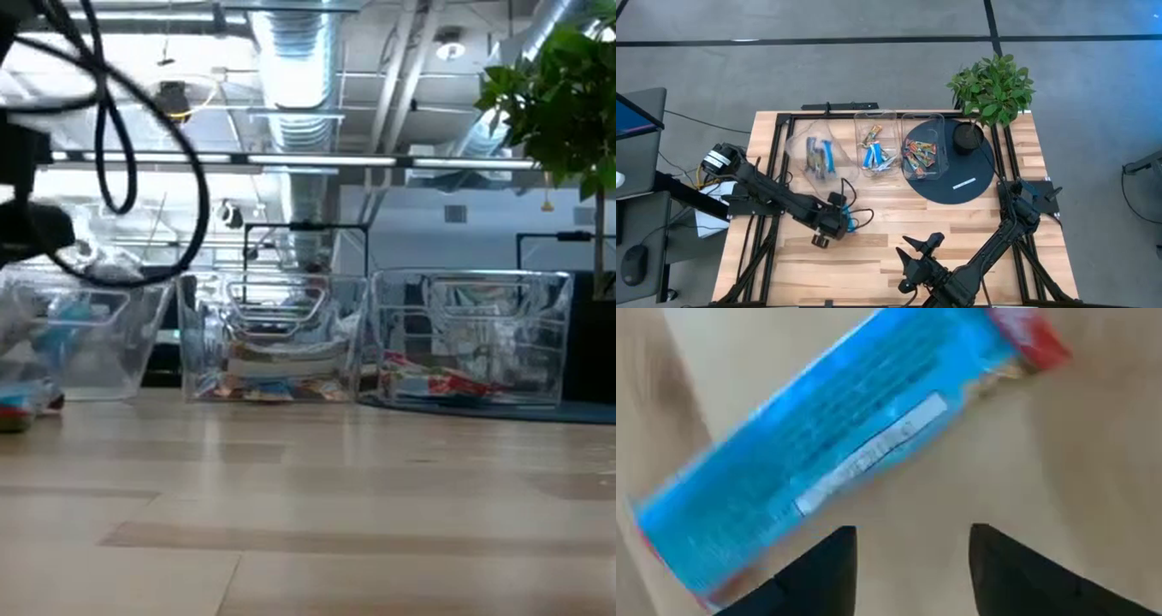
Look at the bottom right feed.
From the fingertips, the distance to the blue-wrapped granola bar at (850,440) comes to 32 millimetres.
